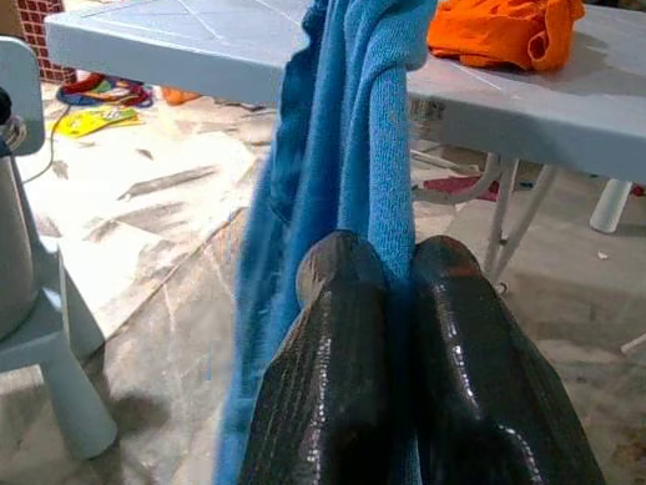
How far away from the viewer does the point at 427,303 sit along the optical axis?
7.4 cm

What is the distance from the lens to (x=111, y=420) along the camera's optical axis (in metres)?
0.94

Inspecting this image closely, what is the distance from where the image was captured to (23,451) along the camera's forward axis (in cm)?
93.0

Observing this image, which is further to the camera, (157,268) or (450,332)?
(157,268)

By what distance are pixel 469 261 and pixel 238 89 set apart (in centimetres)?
42.1

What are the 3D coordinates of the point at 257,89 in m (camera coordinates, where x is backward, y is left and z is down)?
(-0.459, 0.059, -0.138)

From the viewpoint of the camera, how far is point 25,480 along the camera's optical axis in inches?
35.27

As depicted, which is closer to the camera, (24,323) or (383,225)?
(383,225)

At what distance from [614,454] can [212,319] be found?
88.5cm

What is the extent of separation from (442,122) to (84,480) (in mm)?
855

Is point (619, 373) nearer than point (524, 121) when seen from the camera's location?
No

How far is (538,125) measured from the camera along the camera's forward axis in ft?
1.36

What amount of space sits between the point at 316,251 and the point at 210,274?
4.205 ft

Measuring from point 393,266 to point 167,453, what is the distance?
971 mm

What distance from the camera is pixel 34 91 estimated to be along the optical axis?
82.8 centimetres

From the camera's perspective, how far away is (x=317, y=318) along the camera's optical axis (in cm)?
6.8

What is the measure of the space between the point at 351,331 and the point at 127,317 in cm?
122.4

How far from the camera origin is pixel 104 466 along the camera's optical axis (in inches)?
36.05

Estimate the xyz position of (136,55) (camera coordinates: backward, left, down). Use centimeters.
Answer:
(-47.8, 17.2, -17.3)

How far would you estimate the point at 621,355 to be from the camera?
46.44 inches

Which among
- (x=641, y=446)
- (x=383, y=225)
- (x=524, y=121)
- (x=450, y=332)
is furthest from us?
(x=641, y=446)

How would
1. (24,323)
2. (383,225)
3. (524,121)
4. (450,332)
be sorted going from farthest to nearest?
1. (24,323)
2. (524,121)
3. (383,225)
4. (450,332)

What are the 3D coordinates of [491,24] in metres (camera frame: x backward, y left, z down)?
(-0.486, -0.165, -0.213)
